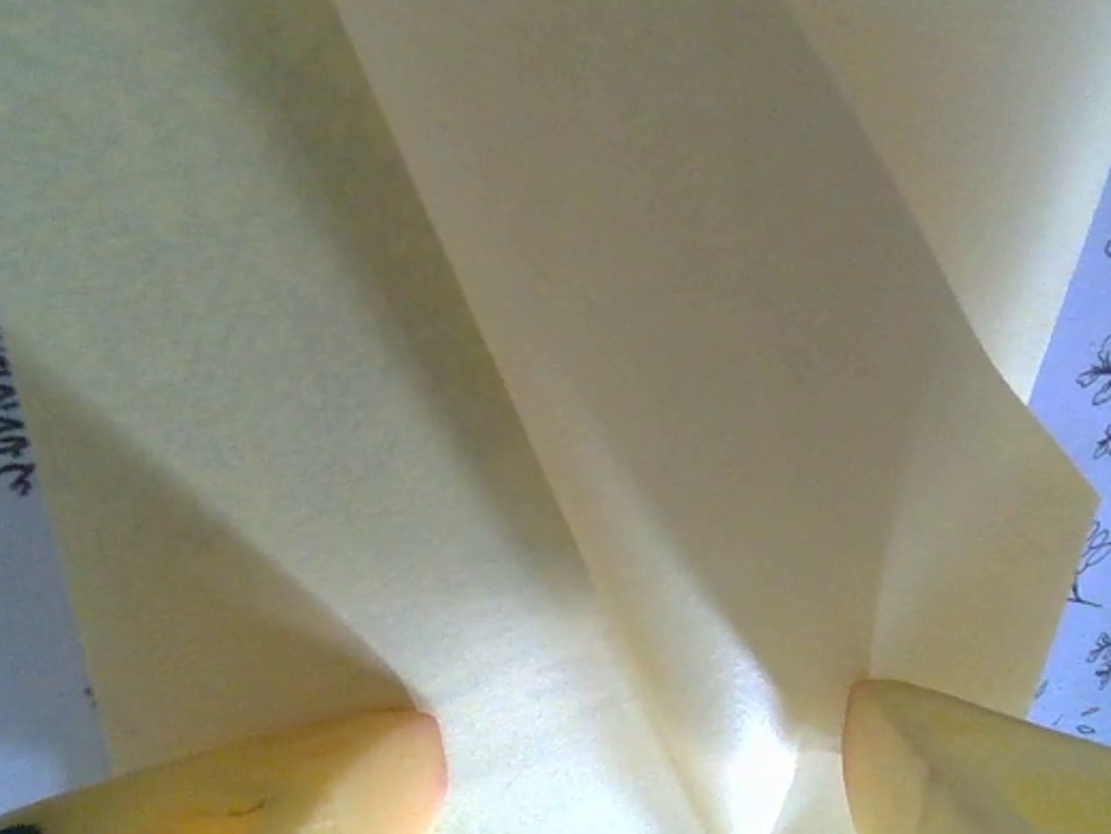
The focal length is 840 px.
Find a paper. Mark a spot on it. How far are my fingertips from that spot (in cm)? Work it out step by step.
Where the fingertips would meet: pixel (628, 727), depth ≈ 9.4 cm
Paper: pixel (811, 500), depth ≈ 9.0 cm
Ahead = object depth − fingertip depth = 9.0 − 9.4 = -0.4 cm
Right of the fingertips ≈ 2.0 cm
Down from the fingertips ≈ -2.6 cm
Straight-line distance = √(ahead² + right² + down²) = √((-0.4)² + 2.0² + (-2.6)²) = 3.3 cm
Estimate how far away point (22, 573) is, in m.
0.068
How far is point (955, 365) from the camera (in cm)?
9.0
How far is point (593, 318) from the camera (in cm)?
7.5
